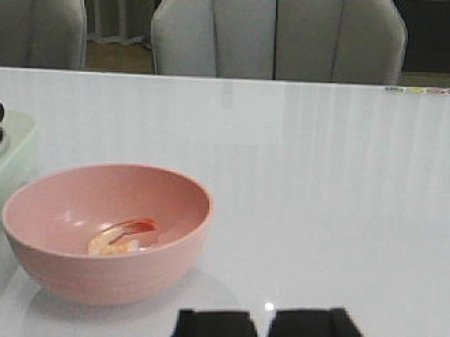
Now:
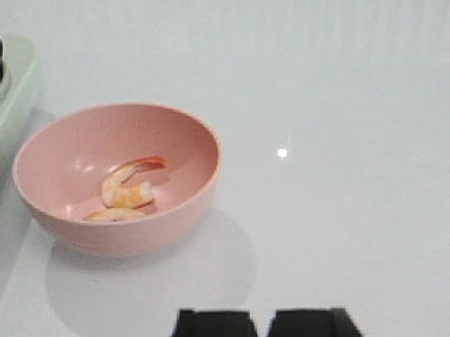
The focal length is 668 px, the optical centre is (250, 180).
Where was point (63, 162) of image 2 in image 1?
[53, 215]
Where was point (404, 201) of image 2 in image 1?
[394, 271]
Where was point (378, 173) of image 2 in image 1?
[368, 246]
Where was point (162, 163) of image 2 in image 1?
[151, 225]
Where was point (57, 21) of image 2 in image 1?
[58, 114]
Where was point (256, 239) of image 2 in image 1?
[244, 299]
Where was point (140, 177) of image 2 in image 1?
[129, 237]
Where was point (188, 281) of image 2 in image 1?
hidden
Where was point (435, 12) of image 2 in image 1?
[419, 121]
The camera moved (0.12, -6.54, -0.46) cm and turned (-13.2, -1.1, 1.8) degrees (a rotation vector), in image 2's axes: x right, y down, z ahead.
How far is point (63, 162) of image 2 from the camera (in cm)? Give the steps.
Same point in image 1: (53, 215)
Lens distortion: small
Without the rotation = (53, 215) rotated by (13.2, 1.1, -1.8) degrees = (63, 66)
Shift in y = 66 - 162 = -96 px
Pixels from centre = 66 - 180 = -114 px
Depth = (focal length × move down - pixels from centre × move ahead) / shift = (668 × (-6.54) - (-114) × (-0.46)) / (-96) = (-4368.72 - 52.44) / (-96) = -4421.16 / (-96) = 46.1 cm
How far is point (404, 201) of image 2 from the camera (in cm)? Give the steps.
Same point in image 1: (394, 271)
Lens distortion: small
Without the rotation = (394, 271) rotated by (13.2, 1.1, -1.8) degrees = (407, 112)
Shift in y = 112 - 201 = -89 px
Pixels from centre = 112 - 180 = -68 px
Depth = (focal length × move down - pixels from centre × move ahead) / shift = (668 × (-6.54) - (-68) × (-0.46)) / (-89) = (-4368.72 - 31.28) / (-89) = -4400 / (-89) = 49.4 cm
